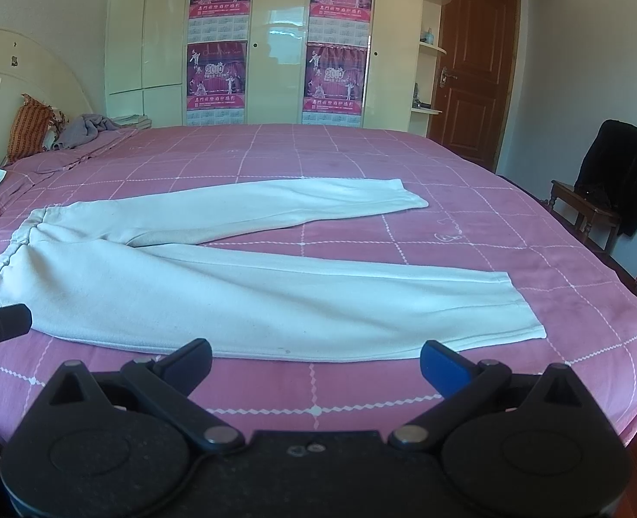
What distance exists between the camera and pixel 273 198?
2.064 ft

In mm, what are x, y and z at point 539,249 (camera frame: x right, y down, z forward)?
(454, -23, 554)

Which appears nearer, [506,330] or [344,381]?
[344,381]

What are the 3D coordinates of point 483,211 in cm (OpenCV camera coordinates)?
(38.7, -11.3, 69.0)

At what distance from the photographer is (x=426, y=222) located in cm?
61.4

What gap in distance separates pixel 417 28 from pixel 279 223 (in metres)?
2.055

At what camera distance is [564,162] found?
198.2 cm

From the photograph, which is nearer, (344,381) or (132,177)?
(344,381)

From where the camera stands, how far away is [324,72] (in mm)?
1862

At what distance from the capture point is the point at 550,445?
0.143ft

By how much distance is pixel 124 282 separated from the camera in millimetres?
373

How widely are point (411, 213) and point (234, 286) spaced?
0.421 metres

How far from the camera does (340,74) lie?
1878 millimetres

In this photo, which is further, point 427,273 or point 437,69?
point 437,69

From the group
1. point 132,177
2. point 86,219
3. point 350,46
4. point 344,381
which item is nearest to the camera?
point 344,381

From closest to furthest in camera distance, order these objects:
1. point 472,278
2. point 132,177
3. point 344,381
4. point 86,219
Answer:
point 344,381, point 472,278, point 86,219, point 132,177

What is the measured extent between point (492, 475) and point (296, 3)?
2258mm

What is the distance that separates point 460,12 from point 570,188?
1.766 meters

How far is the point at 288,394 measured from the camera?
266 millimetres

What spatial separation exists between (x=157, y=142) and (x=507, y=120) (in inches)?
116.37

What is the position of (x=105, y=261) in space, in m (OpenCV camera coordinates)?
(-0.315, 0.002, 0.406)

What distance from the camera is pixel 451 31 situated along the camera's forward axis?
209.5cm

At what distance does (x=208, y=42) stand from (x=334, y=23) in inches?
31.82
